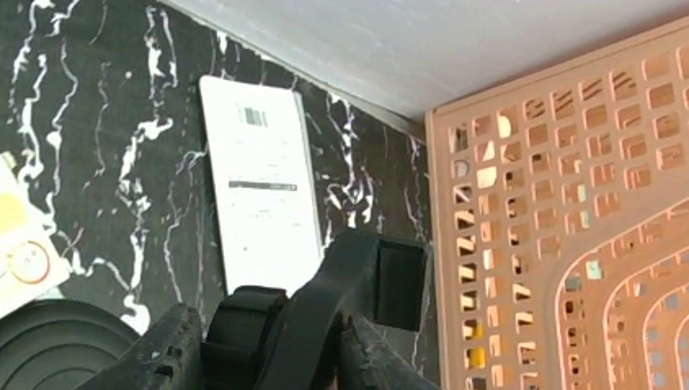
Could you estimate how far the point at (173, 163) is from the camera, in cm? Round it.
Maybe 37 cm.
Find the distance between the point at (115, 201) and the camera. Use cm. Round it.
I'd estimate 33 cm.
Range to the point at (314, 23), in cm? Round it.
Roughly 45 cm from the viewpoint.
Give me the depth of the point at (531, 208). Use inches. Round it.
Around 20 in.
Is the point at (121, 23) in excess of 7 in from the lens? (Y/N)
Y
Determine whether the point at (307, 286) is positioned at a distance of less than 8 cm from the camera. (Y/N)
N
